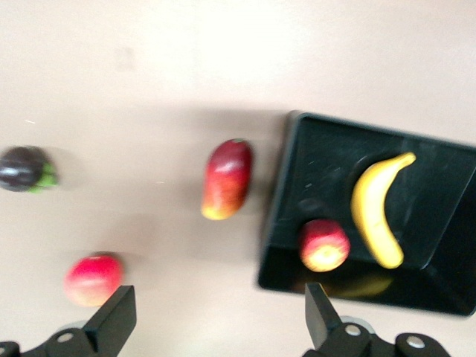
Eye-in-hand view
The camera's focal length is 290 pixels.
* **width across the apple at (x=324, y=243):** 7.1cm
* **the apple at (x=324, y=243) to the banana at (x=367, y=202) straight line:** 8.7cm
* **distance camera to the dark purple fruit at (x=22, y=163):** 37.6cm
